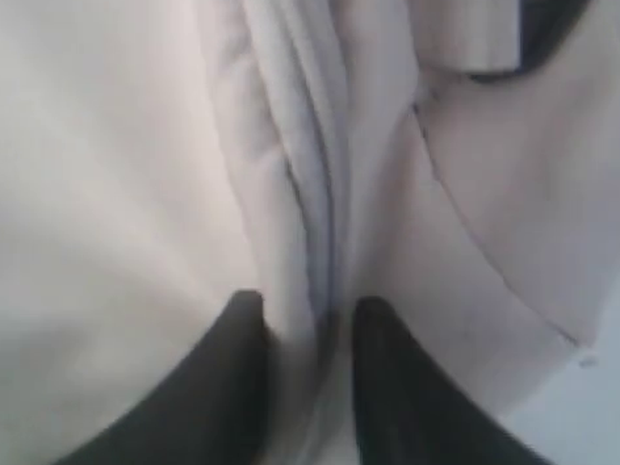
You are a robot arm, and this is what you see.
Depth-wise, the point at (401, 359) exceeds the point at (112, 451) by 2.4cm.
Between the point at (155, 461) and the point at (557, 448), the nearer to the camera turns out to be the point at (155, 461).
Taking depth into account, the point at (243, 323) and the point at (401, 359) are 2.6cm apart.
